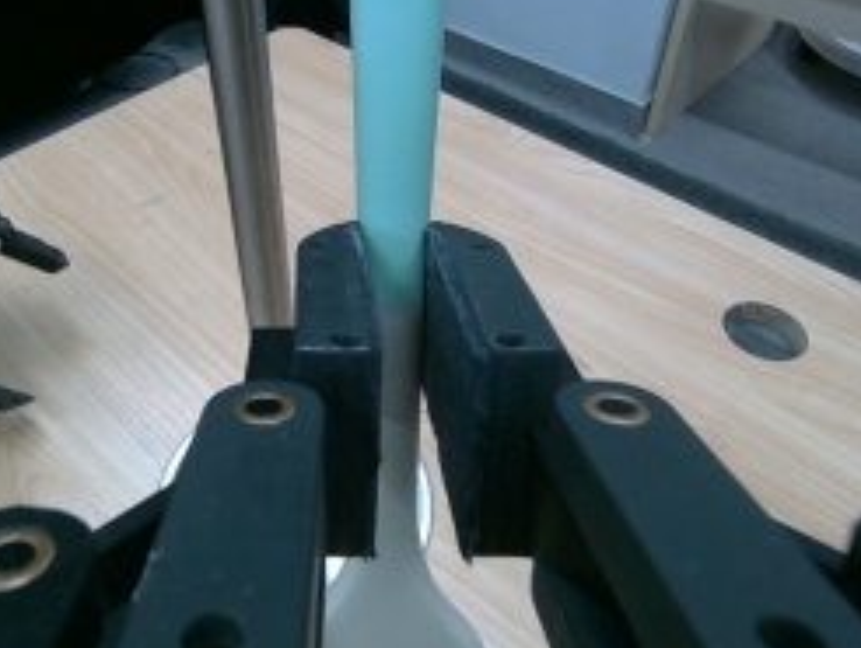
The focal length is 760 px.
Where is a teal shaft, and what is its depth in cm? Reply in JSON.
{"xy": [400, 47], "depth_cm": 8.4}
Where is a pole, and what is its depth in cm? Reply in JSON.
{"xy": [232, 64], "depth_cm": 23.1}
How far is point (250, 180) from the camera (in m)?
0.260
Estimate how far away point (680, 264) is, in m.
0.529
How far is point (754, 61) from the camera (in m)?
1.866
